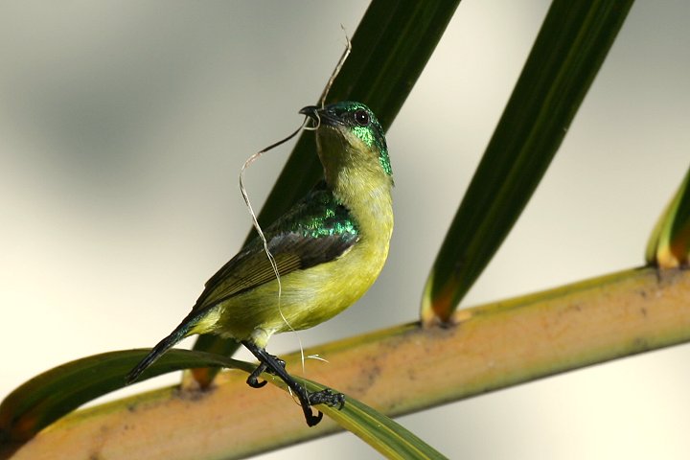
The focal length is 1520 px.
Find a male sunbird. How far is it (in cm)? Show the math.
Pixel: (305, 254)
Endpoints: (132, 380), (382, 130)
Span in the image = √((382 - 132)² + (380 - 130)²) = 354 px
Physical span ≈ 9.2 cm
Distance = focal length · physical span / span in the image = 1520 · 9.2 / 354 = 39.5 cm
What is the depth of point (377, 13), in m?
0.371
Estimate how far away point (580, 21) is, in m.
0.368
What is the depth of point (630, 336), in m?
0.379
